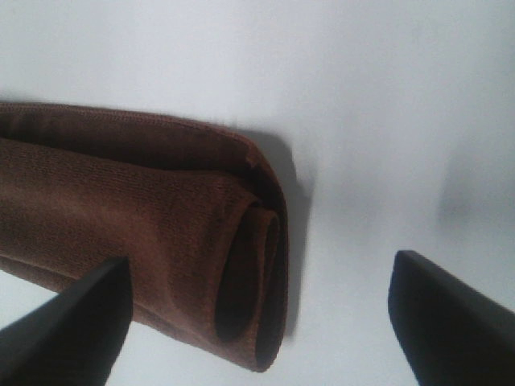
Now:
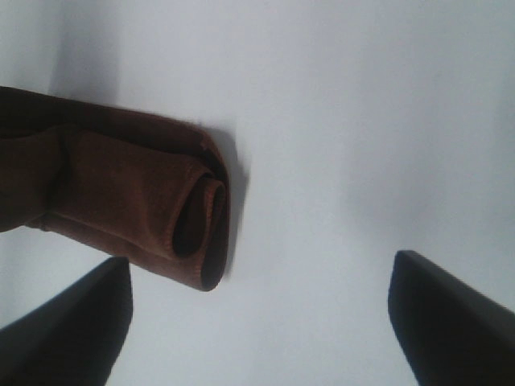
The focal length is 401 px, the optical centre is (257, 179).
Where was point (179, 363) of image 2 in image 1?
out of view
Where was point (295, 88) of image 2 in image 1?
[223, 52]
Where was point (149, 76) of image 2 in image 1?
[47, 45]
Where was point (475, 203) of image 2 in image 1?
[455, 195]
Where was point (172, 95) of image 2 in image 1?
[76, 68]
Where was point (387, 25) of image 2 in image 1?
out of view
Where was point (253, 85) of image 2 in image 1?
[172, 50]
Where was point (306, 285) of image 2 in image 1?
hidden
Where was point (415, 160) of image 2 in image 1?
[377, 141]
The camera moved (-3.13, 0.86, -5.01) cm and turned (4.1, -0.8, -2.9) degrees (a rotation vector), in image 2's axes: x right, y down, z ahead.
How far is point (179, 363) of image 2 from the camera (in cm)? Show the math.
Match in image 1: out of view, so can't triangulate
Depth by eye: about 27.3 cm
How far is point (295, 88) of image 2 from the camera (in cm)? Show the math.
Match in image 1: (223, 52)
Lens distortion: small
Without the rotation = (223, 52) rotated by (-4.1, 0.8, 2.9) degrees = (235, 82)
Parallax in x = 235 - 295 = -60 px
Pixels from centre = 235 - 257 = -22 px
Depth = (focal length * move right - pixels from centre * move ahead) / parallax = (401 * (-3.13) - (-22) * (-5.01)) / (-60) = (-1255.13 - 110.22) / (-60) = -1365.35 / (-60) = 22.8 cm
